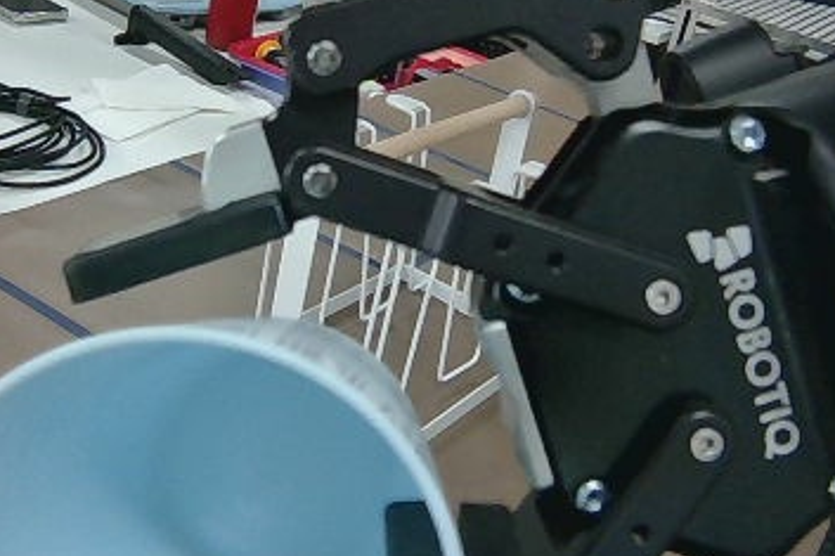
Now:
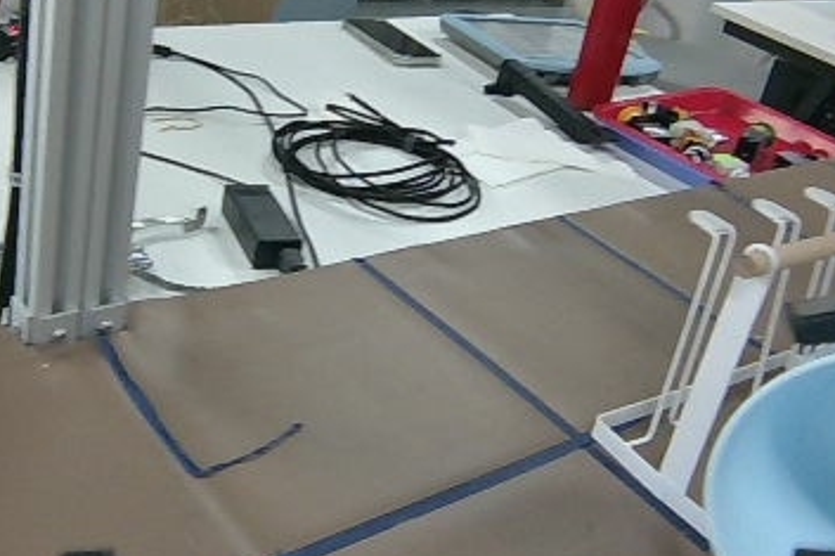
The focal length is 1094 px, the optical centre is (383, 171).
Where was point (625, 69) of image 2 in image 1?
[263, 4]
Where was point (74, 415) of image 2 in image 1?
out of view
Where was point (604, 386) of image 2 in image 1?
hidden
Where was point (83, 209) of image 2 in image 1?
out of view
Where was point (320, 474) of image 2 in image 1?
out of view
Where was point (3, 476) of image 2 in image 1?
out of view
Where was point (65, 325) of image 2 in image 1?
out of view
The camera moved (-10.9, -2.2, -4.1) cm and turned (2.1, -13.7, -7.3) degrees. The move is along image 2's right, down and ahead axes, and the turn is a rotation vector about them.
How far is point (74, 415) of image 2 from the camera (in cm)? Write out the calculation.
Same point in image 1: out of view, so can't triangulate
Estimated depth ≈ 60.3 cm
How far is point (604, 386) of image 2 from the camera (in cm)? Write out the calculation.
Same point in image 1: hidden, so can't triangulate
Estimated depth ≈ 73.1 cm
